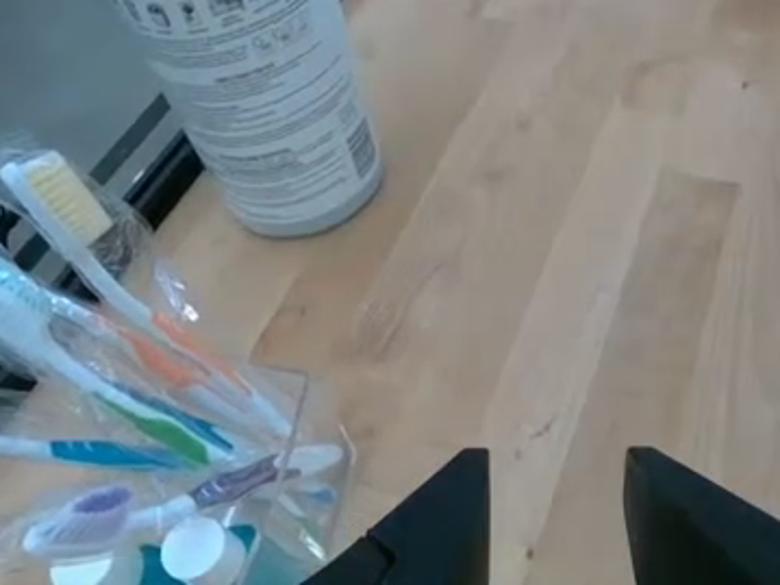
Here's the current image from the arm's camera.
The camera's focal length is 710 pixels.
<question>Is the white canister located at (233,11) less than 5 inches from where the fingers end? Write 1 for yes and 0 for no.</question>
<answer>0</answer>
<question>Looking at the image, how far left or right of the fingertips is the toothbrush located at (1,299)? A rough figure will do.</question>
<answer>left 7 inches</answer>
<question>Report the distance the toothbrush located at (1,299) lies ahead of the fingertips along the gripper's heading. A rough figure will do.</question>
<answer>approximately 5 inches</answer>
